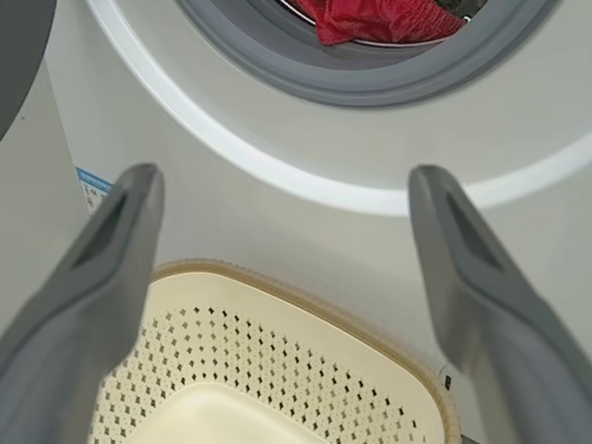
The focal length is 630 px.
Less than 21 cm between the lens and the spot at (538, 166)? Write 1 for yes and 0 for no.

0

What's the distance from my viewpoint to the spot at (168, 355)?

56.3 cm

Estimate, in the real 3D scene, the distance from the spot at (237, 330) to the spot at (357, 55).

25.7 cm

